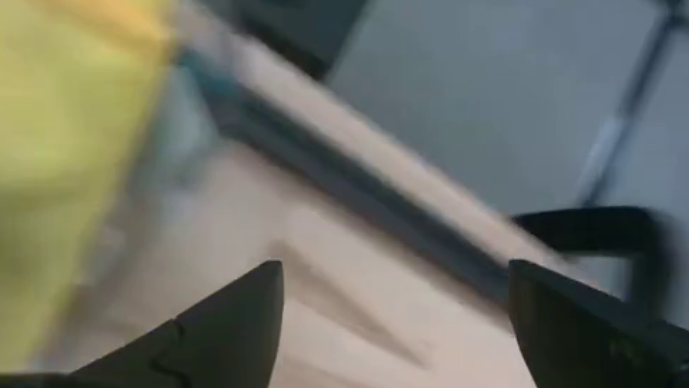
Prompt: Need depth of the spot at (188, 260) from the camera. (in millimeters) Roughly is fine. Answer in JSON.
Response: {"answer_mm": 208}

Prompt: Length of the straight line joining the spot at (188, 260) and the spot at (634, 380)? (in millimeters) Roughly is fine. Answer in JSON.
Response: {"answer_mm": 182}

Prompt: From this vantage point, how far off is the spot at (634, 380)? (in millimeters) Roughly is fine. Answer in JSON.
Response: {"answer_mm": 64}

